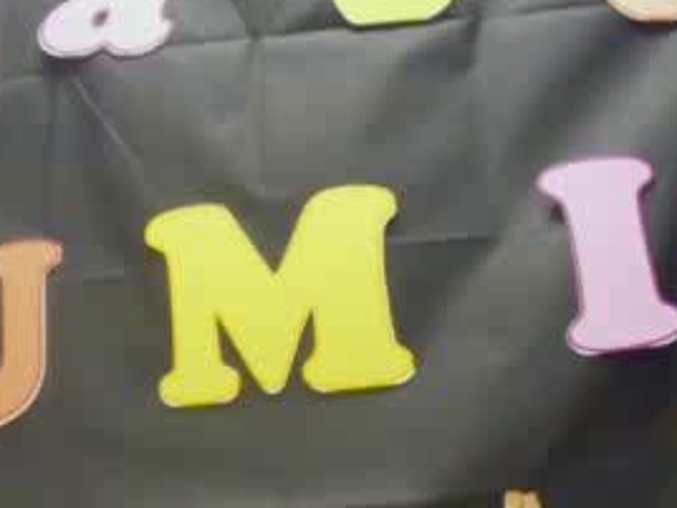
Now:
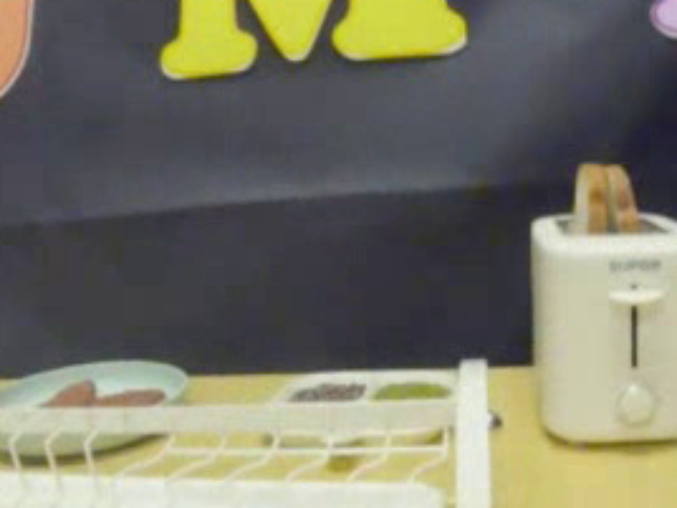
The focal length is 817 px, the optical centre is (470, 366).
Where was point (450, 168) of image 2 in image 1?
[405, 485]
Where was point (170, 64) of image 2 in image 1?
[168, 393]
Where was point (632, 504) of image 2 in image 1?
out of view
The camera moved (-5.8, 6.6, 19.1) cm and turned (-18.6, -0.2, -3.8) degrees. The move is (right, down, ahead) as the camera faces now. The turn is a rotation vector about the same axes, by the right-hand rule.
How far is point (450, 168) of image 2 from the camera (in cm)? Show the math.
Same point in image 1: (405, 485)
Lens distortion: too large to triangulate
Depth by eye ≈ 87.2 cm
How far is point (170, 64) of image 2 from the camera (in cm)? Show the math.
Same point in image 1: (168, 393)
Lens distortion: too large to triangulate
Depth by eye ≈ 82.5 cm
